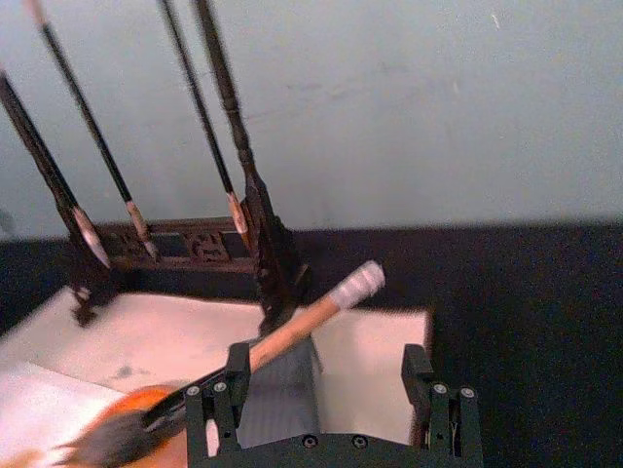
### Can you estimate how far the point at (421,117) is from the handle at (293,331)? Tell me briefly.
Somewhere around 27.8 centimetres.

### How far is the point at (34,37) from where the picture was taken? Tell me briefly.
Looks like 51.6 centimetres.

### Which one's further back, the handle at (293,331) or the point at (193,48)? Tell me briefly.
It would be the point at (193,48).

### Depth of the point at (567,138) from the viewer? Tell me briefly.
I'd say 36.7 centimetres.

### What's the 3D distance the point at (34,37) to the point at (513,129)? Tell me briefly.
The distance is about 61.3 centimetres.

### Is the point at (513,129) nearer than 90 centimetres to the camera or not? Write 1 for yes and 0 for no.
1

